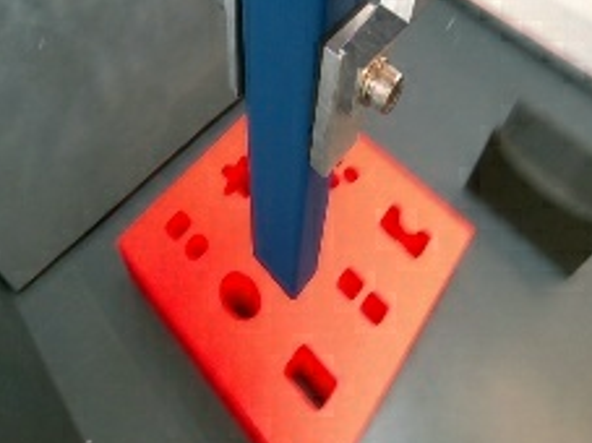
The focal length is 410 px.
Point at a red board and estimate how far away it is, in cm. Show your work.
Location: (303, 376)
Opposite edges: (211, 380), (414, 177)
Apparent span = √((414 - 211)² + (380 - 177)²) = 287 px
Real span ≈ 23.4 cm
Depth = focal length · real span / apparent span = 410 · 23.4 / 287 = 33.4 cm
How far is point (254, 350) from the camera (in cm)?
31.7
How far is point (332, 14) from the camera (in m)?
0.113
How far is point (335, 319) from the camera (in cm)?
33.0
